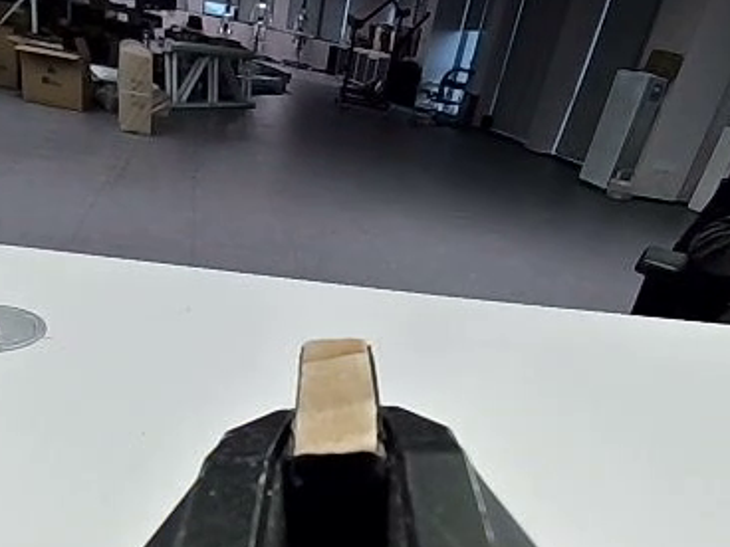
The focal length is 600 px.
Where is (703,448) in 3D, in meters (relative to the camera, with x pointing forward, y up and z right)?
(0.339, -0.100, 0.193)

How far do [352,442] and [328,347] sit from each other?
27mm

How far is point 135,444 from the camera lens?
0.242 metres

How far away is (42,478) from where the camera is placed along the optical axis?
0.214 meters

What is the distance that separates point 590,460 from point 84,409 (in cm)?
24.9

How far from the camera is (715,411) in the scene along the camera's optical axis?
1.266ft

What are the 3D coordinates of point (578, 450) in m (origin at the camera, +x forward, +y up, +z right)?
(0.310, -0.093, 0.113)

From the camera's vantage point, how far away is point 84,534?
19.4 centimetres

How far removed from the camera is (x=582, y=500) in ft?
0.883

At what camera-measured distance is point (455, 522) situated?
5.9 centimetres

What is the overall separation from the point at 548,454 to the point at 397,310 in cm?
16.0

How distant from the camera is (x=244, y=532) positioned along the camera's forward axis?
0.061 m

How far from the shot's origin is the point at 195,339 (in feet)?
1.088

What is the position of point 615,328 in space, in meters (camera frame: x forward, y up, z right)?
(0.481, -0.044, 0.197)

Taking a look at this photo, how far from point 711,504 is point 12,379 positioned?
340mm

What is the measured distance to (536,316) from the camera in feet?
1.535

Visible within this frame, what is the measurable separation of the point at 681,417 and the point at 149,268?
13.80 inches

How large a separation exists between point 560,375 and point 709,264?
0.876 meters
